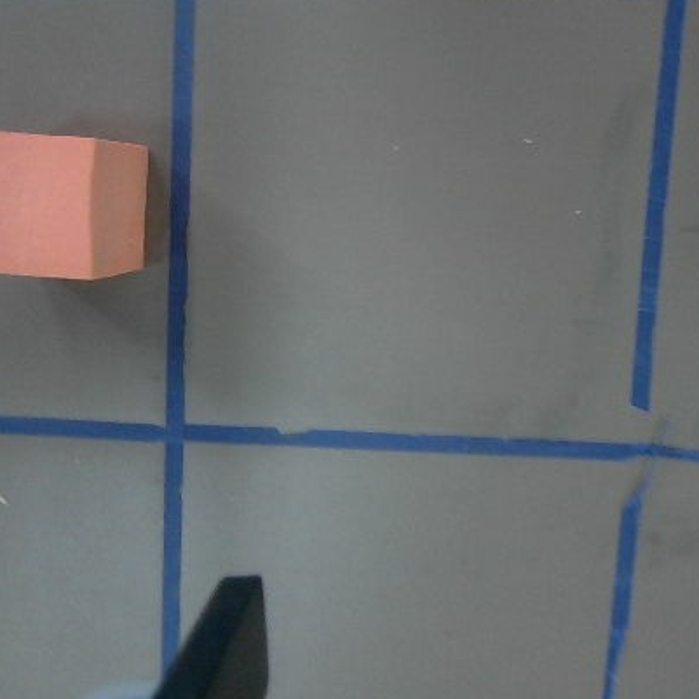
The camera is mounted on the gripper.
Where does the orange block sit relative to the end effector, in its frame, along all three axes? Give it in cm.
18.5 cm to the left, then 7.9 cm up, then 19.9 cm forward
